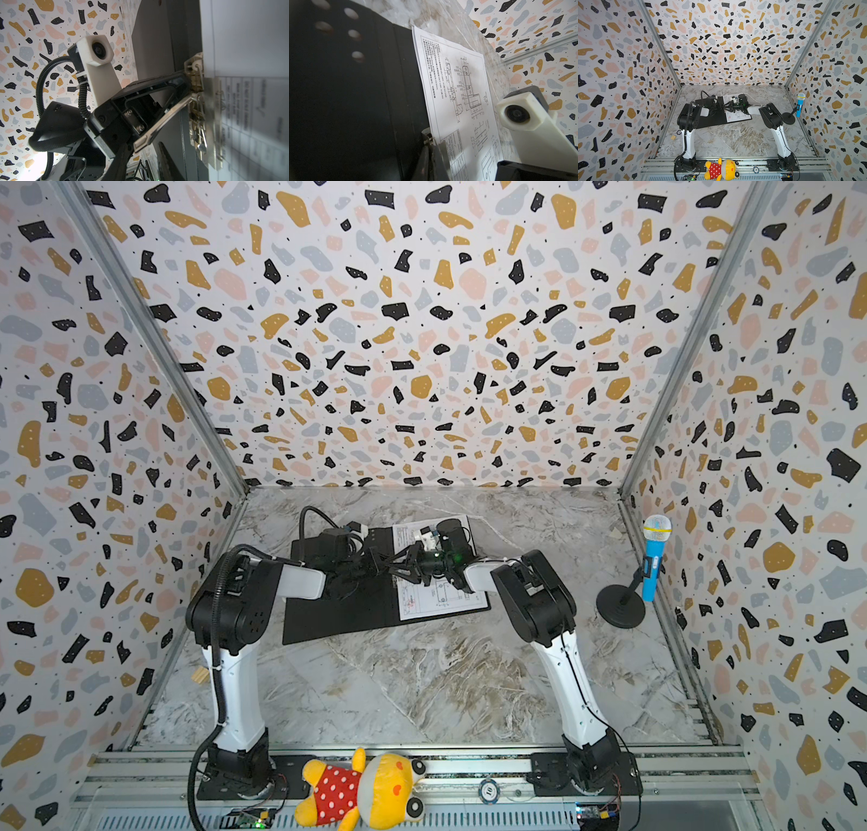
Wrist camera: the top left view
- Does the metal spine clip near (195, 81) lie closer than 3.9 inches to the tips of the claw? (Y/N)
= Y
